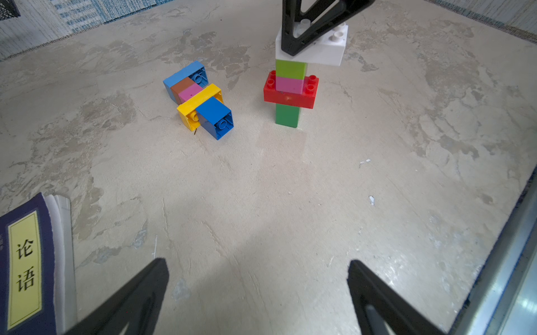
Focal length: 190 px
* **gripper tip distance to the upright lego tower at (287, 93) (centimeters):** 18.3
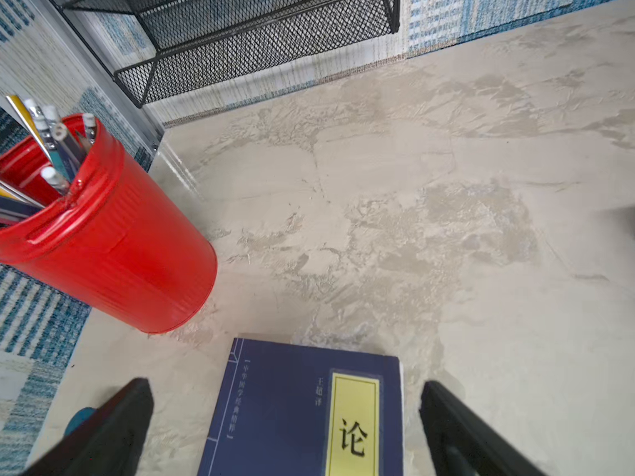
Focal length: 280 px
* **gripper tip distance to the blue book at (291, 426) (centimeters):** 10.3
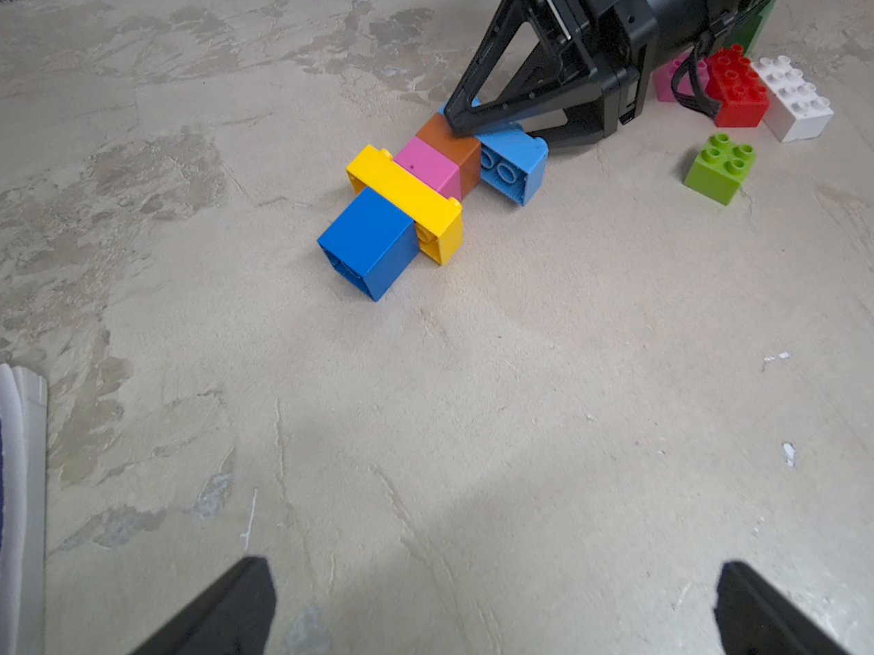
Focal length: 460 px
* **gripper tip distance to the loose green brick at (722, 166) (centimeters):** 27.4
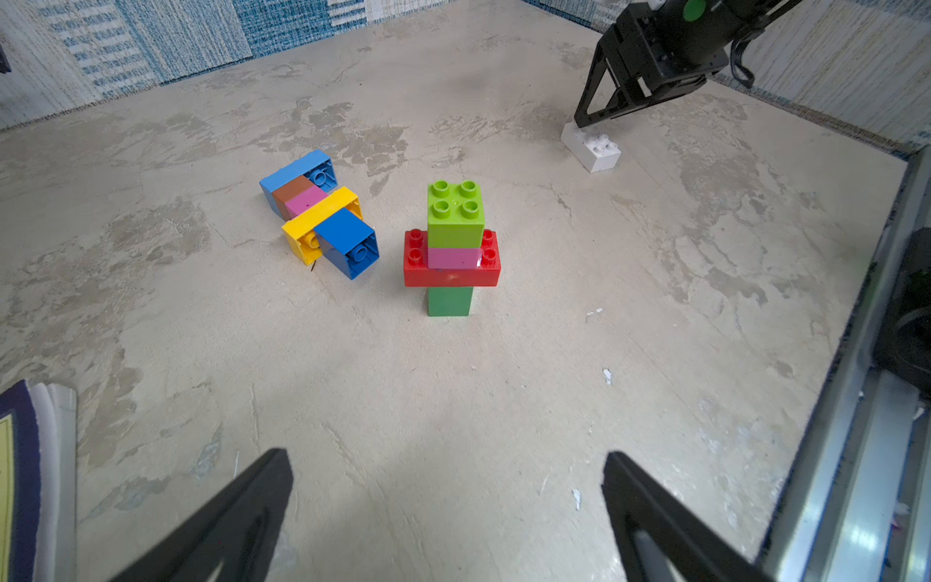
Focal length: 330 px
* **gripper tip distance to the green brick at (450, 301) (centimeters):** 14.6
